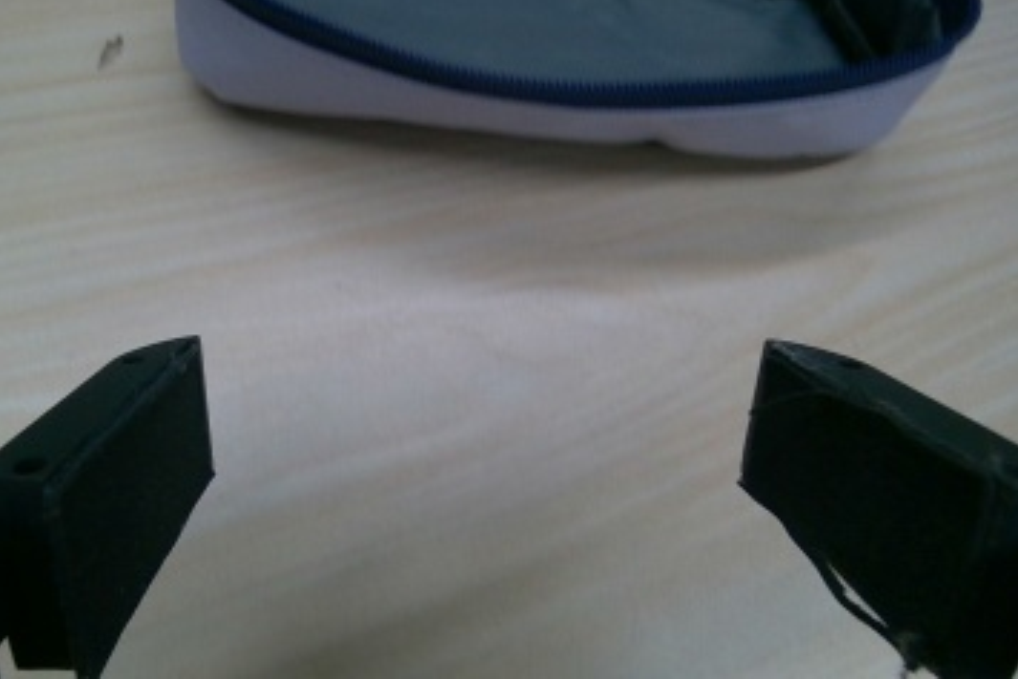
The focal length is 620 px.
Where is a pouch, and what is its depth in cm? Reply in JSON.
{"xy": [815, 81], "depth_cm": 16.4}
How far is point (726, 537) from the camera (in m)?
0.137
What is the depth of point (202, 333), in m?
0.152
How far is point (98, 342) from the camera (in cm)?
14.9
